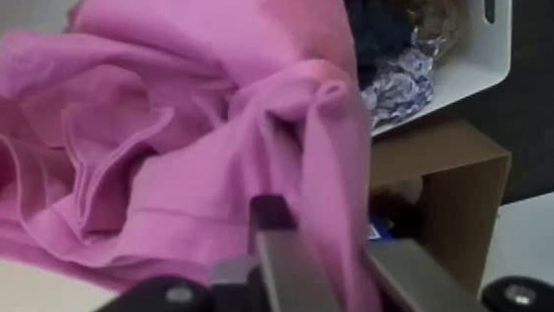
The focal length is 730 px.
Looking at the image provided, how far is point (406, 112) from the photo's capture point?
1.357 m

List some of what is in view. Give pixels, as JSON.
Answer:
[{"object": "crumpled pink cloth", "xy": [214, 71]}]

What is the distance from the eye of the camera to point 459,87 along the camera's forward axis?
1.378 metres

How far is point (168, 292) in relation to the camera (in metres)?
0.114

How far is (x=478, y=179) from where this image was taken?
55.19 inches

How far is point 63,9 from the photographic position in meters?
0.377
